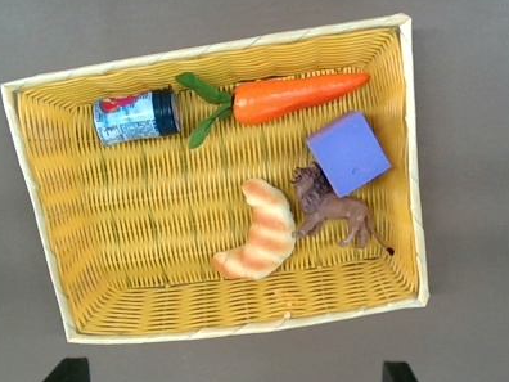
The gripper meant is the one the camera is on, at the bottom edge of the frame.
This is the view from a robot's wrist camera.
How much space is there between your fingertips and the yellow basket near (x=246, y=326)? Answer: 36.9 cm
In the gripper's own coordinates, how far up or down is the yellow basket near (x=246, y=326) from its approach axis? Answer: down 12.3 cm
